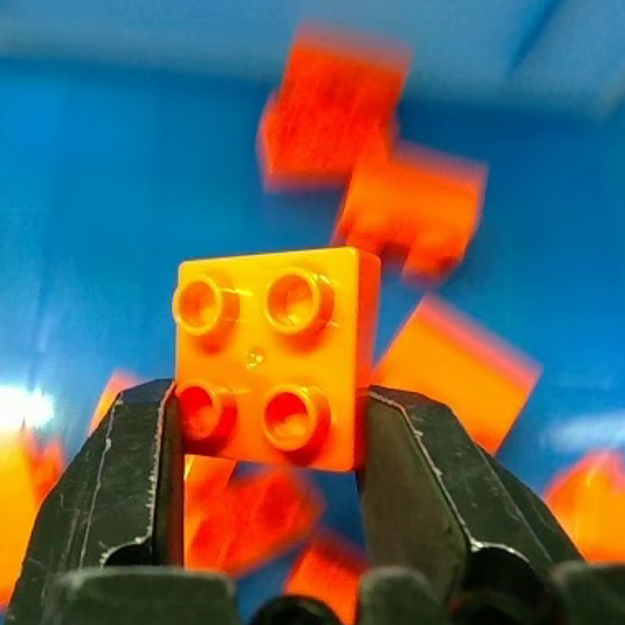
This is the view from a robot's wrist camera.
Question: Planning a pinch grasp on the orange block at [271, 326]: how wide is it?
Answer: 3.4 cm

